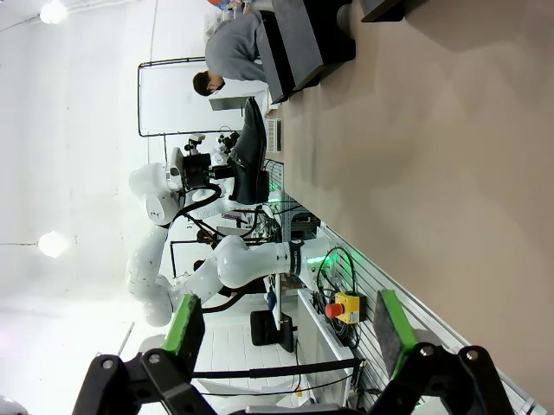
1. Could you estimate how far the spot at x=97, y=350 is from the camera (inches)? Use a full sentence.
From the lens, the spot at x=97, y=350 is about 118.4 in away.
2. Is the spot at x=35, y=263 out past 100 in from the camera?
yes
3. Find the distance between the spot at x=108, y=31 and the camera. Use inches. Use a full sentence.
From where the picture was taken, the spot at x=108, y=31 is about 171.1 in away.
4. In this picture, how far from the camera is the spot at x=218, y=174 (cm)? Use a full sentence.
The spot at x=218, y=174 has a depth from the camera of 80.3 cm.
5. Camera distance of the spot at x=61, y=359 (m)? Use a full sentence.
The spot at x=61, y=359 has a depth from the camera of 2.683 m.
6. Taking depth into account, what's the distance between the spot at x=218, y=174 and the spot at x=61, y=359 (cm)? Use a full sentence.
The real-world distance between the spot at x=218, y=174 and the spot at x=61, y=359 is approximately 345.4 cm.
